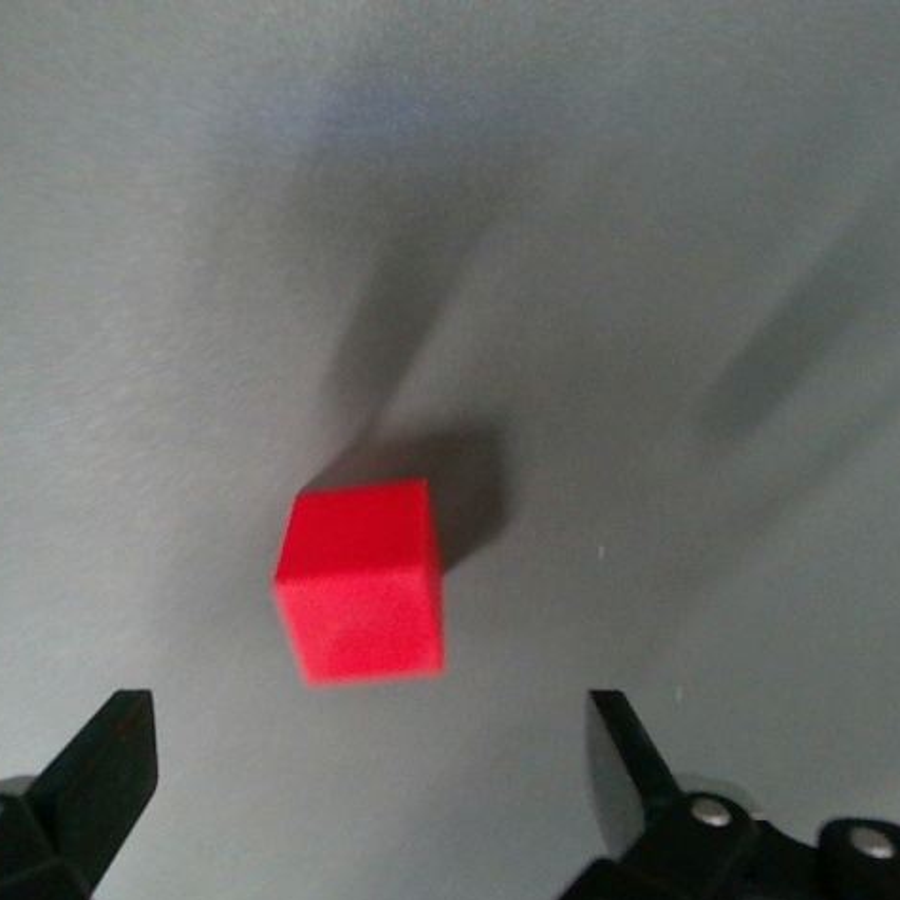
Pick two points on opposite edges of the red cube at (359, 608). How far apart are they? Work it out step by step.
Physical span ≈ 4.7 cm
Endpoints: (349, 490), (366, 679)
Apparent span = √((366 - 349)² + (679 - 490)²) = 190 px
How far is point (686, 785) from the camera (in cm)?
24.8
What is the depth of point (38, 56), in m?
0.141
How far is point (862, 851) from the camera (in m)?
0.093
